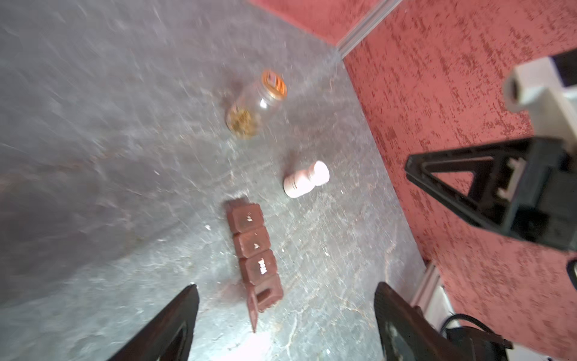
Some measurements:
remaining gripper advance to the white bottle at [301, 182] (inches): 8.3
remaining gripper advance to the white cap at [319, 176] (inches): 7.8
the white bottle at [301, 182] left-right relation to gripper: right
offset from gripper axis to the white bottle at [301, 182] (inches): 1.0 to the right; 2.1 down
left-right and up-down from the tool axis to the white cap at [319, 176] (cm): 5.1 to the right; 3.8 down
